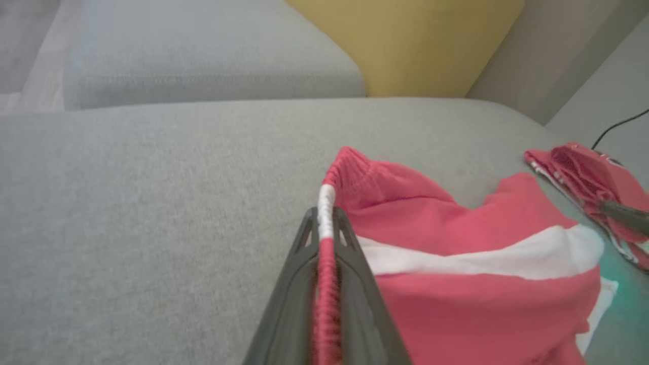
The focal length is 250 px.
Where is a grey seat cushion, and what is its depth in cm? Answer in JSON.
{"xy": [163, 51], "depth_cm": 38.0}
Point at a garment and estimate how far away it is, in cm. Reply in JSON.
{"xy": [485, 270], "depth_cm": 14.5}
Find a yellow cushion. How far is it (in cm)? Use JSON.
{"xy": [420, 43], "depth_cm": 51.4}
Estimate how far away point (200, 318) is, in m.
0.131
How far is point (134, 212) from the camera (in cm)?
16.2
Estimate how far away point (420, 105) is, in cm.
40.6
